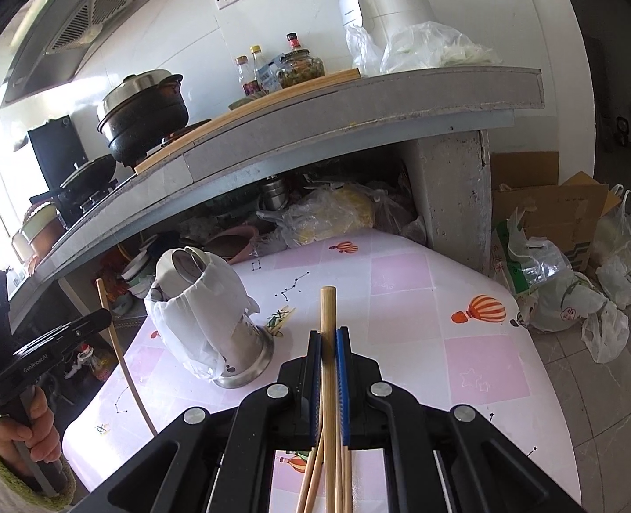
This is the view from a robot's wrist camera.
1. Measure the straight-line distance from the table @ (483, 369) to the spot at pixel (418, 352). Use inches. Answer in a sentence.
As the crow flies, the table @ (483, 369) to the spot at pixel (418, 352) is 3.4 in.
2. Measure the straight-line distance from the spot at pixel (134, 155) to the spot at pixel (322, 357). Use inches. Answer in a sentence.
As the crow flies, the spot at pixel (134, 155) to the spot at pixel (322, 357) is 30.9 in.
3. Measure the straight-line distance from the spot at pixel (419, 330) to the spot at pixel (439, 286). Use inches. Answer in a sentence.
As the crow flies, the spot at pixel (419, 330) to the spot at pixel (439, 286) is 3.5 in.
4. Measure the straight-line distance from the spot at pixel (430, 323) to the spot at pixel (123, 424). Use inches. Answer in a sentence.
As the crow flies, the spot at pixel (430, 323) to the spot at pixel (123, 424) is 21.2 in.
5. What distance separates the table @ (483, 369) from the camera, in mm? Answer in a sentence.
The z-distance from the camera to the table @ (483, 369) is 245 mm.
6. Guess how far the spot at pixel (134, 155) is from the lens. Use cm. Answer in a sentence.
The depth of the spot at pixel (134, 155) is 60.1 cm.
